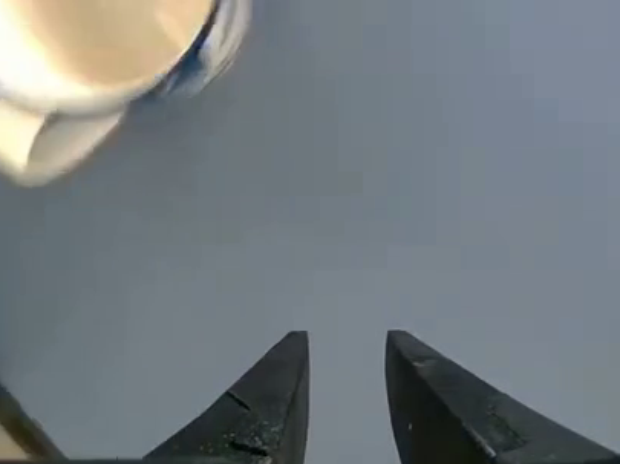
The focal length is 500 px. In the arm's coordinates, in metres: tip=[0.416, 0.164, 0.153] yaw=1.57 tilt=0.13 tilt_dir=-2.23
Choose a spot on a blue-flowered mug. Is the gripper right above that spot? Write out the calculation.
Blue-flowered mug: pixel (158, 43)
Where the gripper would land: (366, 235)
Error right in the image ≈ -0.091 m
Error up in the image ≈ 0.086 m
Image right, in the arm's axes = (cos(yaw), sin(yaw)) = (cos(1.57), sin(1.57)) = (0.001, 1.000)
Image up, in the arm's axes = (-sin(yaw), cos(yaw)) = (-1.000, 0.001)
Move = error right * image right + error up * image up = -0.091 * (0.001, 1.000) + 0.086 * (-1.000, 0.001) = (-0.086, -0.091) m
New position = tip + move = (0.416, 0.164) + (-0.086, -0.091) = (0.330, 0.073) m
Distance to move = sqrt((-0.086)^2 + (-0.091)^2) = 0.125 m
Lined up (within 0.02 m)? 0.125 >= 0.02, so no
